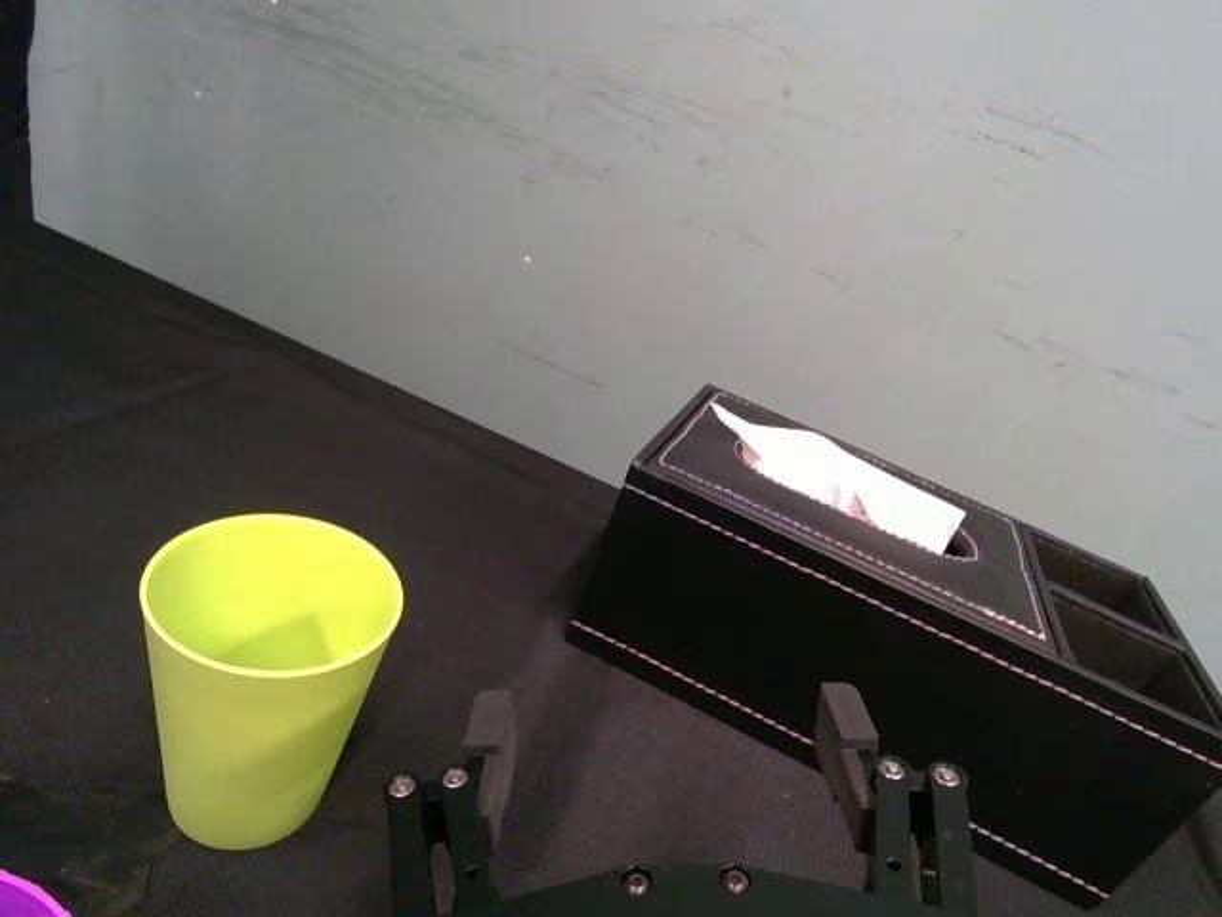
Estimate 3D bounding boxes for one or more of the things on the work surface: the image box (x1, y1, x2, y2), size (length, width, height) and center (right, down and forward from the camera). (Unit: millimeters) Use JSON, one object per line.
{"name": "yellow-green plastic cup", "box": [139, 514, 403, 850], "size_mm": [60, 59, 85], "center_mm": [-99, 69, 214]}

